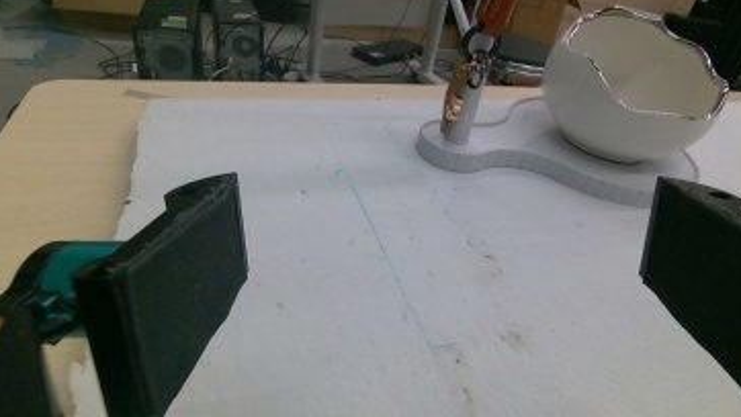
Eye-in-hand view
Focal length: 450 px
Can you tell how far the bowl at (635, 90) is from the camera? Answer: 40.2 cm or so.
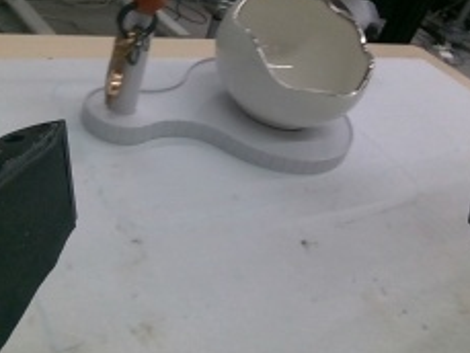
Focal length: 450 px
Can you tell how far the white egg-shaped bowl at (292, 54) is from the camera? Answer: 43.3 cm or so.
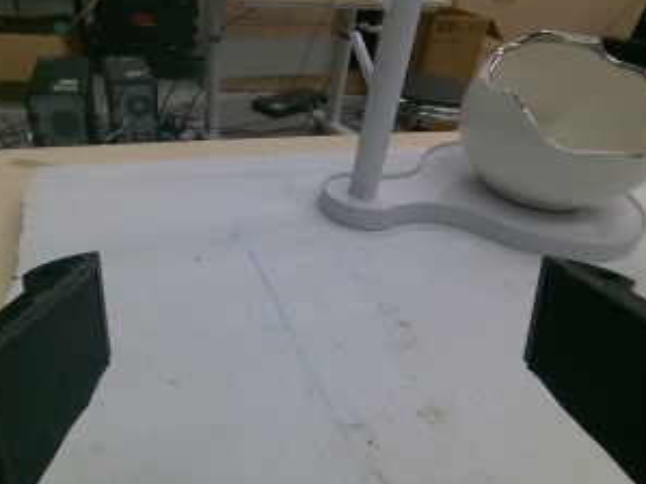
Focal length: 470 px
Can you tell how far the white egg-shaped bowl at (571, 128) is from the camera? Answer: 36.9 cm or so.
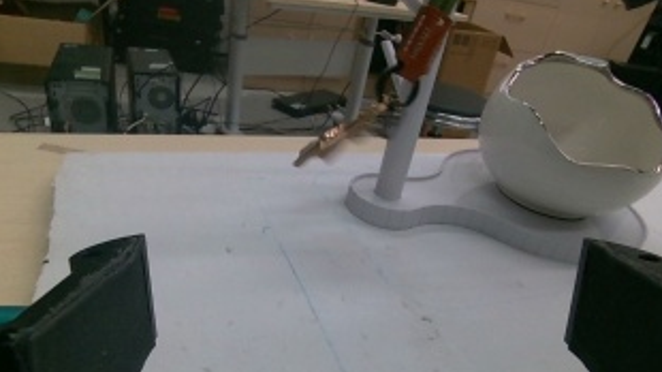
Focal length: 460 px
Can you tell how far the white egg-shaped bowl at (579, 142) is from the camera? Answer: 39.5 cm or so.
